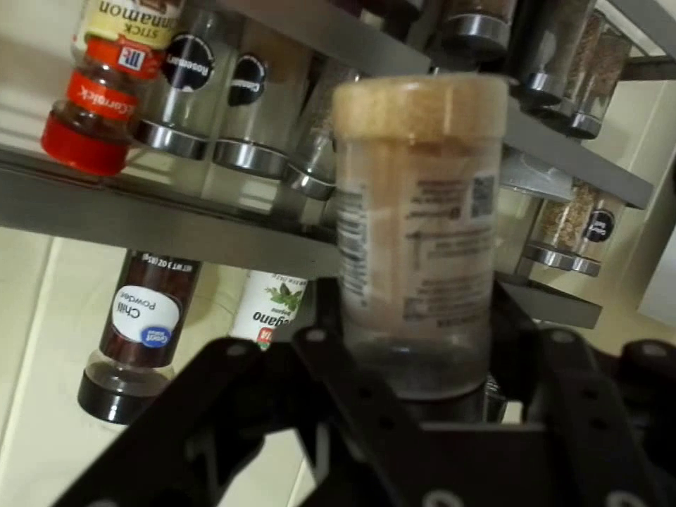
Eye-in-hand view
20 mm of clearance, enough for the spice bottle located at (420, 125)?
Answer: No.
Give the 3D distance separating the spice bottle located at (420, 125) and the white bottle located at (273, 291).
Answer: 250 mm.
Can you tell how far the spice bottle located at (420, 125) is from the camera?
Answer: 115 mm.
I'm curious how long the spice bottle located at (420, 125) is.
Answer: 80 mm.
